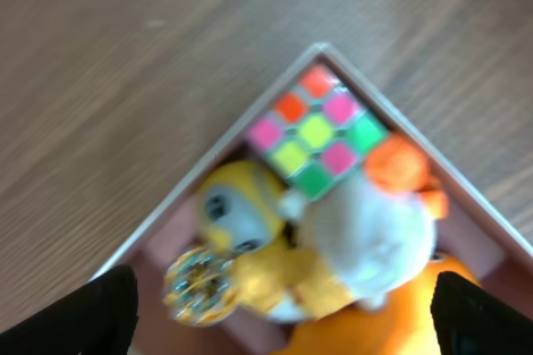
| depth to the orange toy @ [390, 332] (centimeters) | 20.4 |
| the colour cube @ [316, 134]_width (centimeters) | 5.9 |
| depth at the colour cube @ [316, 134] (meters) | 0.202 |
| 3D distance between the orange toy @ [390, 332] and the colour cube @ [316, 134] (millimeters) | 118 |
